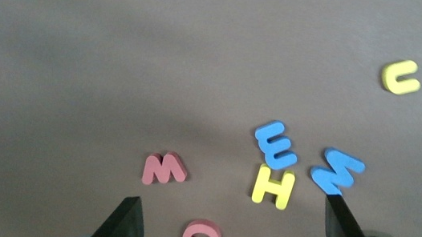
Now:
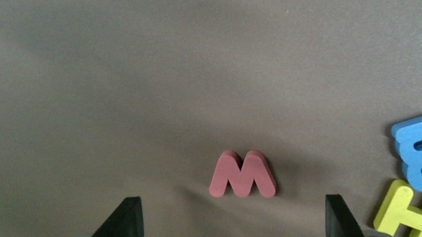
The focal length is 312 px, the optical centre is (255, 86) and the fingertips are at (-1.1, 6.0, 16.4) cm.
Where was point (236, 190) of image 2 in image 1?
[159, 179]
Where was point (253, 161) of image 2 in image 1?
[169, 158]
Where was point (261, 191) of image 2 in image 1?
[176, 178]
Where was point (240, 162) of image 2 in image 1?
[161, 160]
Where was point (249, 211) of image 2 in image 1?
[170, 193]
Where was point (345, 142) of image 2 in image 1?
[227, 141]
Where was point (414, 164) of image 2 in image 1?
[268, 152]
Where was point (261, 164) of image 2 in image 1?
[175, 160]
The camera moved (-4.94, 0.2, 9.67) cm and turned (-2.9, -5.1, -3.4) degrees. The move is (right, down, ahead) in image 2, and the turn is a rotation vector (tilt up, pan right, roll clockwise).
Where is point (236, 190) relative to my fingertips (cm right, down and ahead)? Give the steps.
Same point in image 1: (159, 179)
Lens distortion: small
Corrected for the turn = (159, 179) rotated by (2.9, 5.1, 3.4) degrees = (185, 155)
Shift in x = 185 - 236 = -51 px
Pixels from centre = 185 - 255 = -70 px
Depth = (focal length · move right - pixels from centre · move ahead) / shift = (312 · (-4.94) - (-70) · 9.67) / (-51) = (-1541.28 - (-676.9)) / (-51) = -864.38 / (-51) = 16.9 cm
Right of the camera = (x - centre x) · depth / focal length = (236 - 255) · 16.9 / 312 = -1.0 cm
Down from the camera = (y - centre y) · depth / focal length = (190 - 86) · 16.9 / 312 = 5.6 cm
From the fingertips = (right, down, depth) - fingertips = (-1.0, 5.6, 16.9) - (-1.1, 6.0, 16.4) = (0.1, -0.4, 0.5) cm
If I closed now, would that point be between the fingertips? maybe
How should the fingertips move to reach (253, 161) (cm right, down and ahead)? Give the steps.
Same point in image 1: (169, 158)
Lens distortion: small
Corrected for the turn = (169, 158) rotated by (2.9, 5.1, 3.4) degrees = (195, 136)
Shift in x = 195 - 253 = -58 px
Pixels from centre = 195 - 255 = -60 px
Depth = (focal length · move right - pixels from centre · move ahead) / shift = (312 · (-4.94) - (-60) · 9.67) / (-58) = (-1541.28 - (-580.2)) / (-58) = -961.08 / (-58) = 16.6 cm
Right of the camera = (x - centre x) · depth / focal length = (253 - 255) · 16.6 / 312 = -0.1 cm
Down from the camera = (y - centre y) · depth / focal length = (161 - 86) · 16.6 / 312 = 4.0 cm
From the fingertips = (right, down, depth) - fingertips = (-0.1, 4.0, 16.6) - (-1.1, 6.0, 16.4) = (1.0, -2.0, 0.2) cm
If I closed now, would that point be between the fingertips? no
